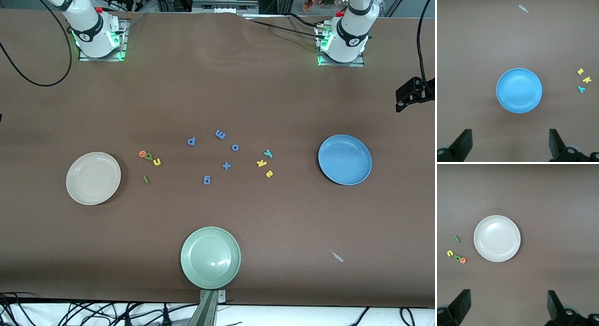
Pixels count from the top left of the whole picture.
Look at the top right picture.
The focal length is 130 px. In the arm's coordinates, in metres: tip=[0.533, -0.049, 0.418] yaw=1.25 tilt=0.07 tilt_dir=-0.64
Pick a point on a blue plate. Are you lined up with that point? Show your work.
Blue plate: pixel (519, 90)
Spot straight below the gripper: (519, 82)
Offset right in the picture ~ 0.000 m
Offset up in the picture ~ -0.037 m
Picture right, in the arm's axes = (cos(yaw), sin(yaw)) = (cos(1.25), sin(1.25)) = (0.315, 0.949)
Picture up, in the arm's axes = (-sin(yaw), cos(yaw)) = (-0.949, 0.315)
Move = offset right * picture right + offset up * picture up = 0.000 * (0.315, 0.949) + (-0.037) * (-0.949, 0.315) = (0.035, -0.012) m
Goal = tip + move = (0.533, -0.049) + (0.035, -0.012) = (0.568, -0.061) m
Distance to move = sqrt(0.035**2 + (-0.012)**2) = 0.037 m
Lined up (within 0.02 m)? 0.037 >= 0.02, so no
